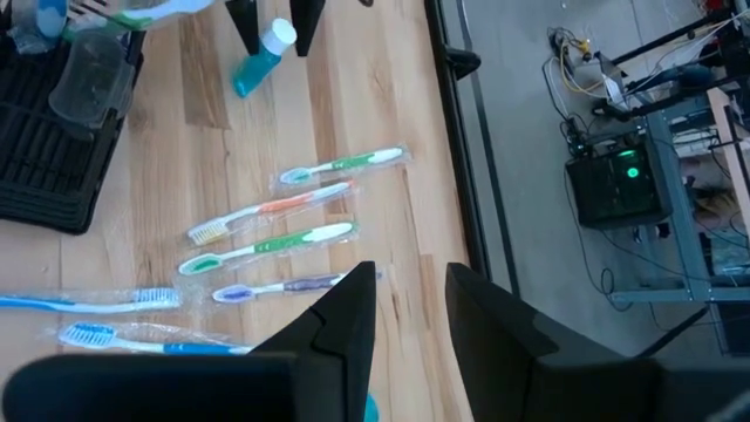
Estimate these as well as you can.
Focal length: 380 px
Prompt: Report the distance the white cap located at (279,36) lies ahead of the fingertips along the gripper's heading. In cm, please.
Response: 24.2 centimeters from the fingertips.

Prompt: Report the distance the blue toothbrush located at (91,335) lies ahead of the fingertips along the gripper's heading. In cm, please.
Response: 11.5 centimeters from the fingertips.

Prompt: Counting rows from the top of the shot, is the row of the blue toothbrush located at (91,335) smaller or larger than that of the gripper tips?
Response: The row number is larger for the blue toothbrush located at (91,335).

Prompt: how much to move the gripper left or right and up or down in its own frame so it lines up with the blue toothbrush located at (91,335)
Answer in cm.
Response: The in-plane displacement from the gripper axis to the blue toothbrush located at (91,335) amounts to 20.3 centimeters to the left and 11.3 centimeters down.

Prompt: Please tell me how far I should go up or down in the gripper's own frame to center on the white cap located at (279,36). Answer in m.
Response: The gripper's vertical error to the white cap located at (279,36), expressed in its own frame, is 0.081 meters up.

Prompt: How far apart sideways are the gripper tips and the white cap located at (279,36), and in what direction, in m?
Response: For the white cap located at (279,36): 0.088 meters to the left.

